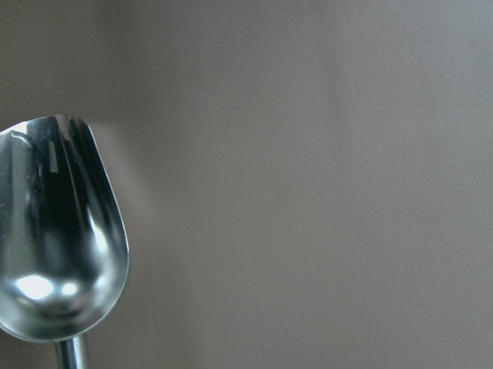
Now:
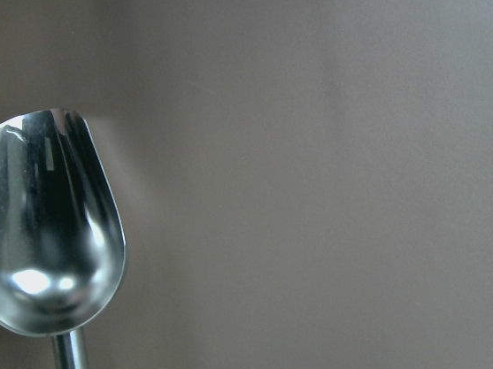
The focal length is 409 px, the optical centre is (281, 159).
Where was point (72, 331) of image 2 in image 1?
[75, 337]
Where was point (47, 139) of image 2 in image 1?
[51, 144]
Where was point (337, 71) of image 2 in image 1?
[340, 79]
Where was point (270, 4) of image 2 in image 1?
[274, 13]
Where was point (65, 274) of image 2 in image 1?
[68, 280]
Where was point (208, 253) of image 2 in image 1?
[210, 259]
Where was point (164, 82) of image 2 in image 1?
[168, 89]
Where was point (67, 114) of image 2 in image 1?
[72, 120]
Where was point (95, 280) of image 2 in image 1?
[98, 285]
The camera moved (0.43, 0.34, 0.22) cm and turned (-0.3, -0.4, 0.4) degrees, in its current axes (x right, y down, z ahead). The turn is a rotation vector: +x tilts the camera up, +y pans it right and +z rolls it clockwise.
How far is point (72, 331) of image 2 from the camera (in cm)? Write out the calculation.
Same point in image 1: (75, 337)
Lens distortion: small
With the camera's turn undone = (75, 337) rotated by (0.3, 0.4, -0.4) degrees = (80, 335)
Disparity in x = 80 - 72 = 8 px, too small to triangulate
Estimated depth ≈ 26.5 cm
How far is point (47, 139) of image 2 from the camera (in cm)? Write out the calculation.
Same point in image 1: (51, 144)
Lens distortion: small
With the camera's turn undone = (51, 144) rotated by (0.3, 0.4, -0.4) degrees = (55, 144)
Disparity in x = 55 - 47 = 8 px, too small to triangulate
Estimated depth ≈ 28.0 cm
